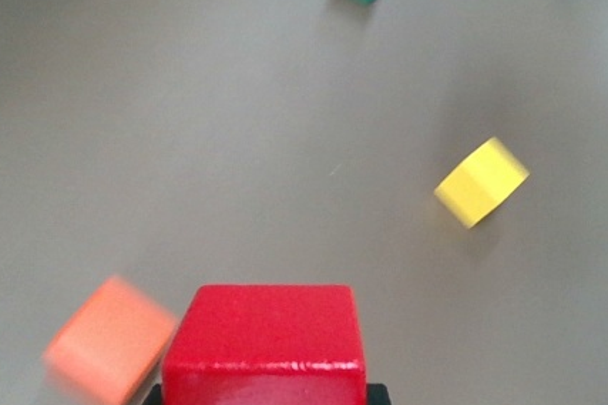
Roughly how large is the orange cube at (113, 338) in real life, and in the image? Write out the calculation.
True span: about 6.1 cm
Edges: (77, 389), (144, 295)
Span in pixels = sqrt((144 - 77)^2 + (389 - 295)^2) = 115 px
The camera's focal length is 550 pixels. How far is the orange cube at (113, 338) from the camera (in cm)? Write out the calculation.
Distance from the camera = focal length * true span / span in pixels = 550 * 6.1 / 115 = 29.2 cm
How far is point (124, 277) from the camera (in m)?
0.37
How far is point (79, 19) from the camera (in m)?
0.47
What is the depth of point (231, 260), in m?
0.41
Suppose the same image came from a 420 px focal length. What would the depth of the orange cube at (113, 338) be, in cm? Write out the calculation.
Distance from the camera = focal length * true span / span in pixels = 420 * 6.1 / 115 = 22.3 cm
